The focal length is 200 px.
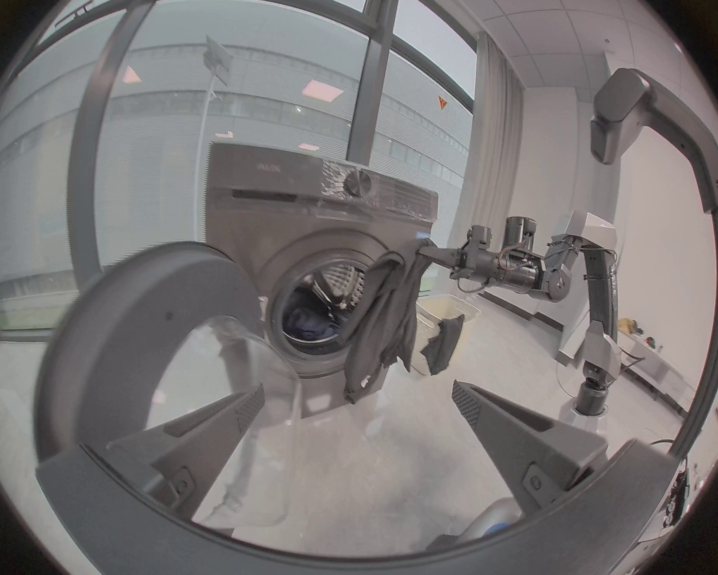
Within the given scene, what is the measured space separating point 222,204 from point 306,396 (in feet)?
1.98

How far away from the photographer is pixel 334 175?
37.7 centimetres

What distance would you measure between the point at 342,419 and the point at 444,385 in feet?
1.87

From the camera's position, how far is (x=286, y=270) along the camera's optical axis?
42.2 centimetres

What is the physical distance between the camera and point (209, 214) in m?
0.29

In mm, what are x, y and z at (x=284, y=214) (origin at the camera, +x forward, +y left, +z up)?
(363, 144, 143)

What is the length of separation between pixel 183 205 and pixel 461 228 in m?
1.96

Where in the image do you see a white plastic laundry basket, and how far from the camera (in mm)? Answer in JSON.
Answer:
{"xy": [469, 309], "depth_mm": 1114}

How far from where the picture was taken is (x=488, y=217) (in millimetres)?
1751

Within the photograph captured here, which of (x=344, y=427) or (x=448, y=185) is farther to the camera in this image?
(x=448, y=185)

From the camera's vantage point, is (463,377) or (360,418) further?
(463,377)

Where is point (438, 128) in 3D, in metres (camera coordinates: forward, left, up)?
(1.322, -0.660, 1.302)

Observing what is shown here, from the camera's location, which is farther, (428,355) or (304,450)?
(428,355)

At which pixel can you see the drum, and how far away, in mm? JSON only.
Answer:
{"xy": [332, 285], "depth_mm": 869}

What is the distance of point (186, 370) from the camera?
0.443ft

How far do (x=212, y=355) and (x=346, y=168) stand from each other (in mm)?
407

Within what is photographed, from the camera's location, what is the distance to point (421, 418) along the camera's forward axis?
0.75m

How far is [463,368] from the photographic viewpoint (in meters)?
1.09

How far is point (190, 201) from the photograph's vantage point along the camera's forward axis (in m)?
0.75
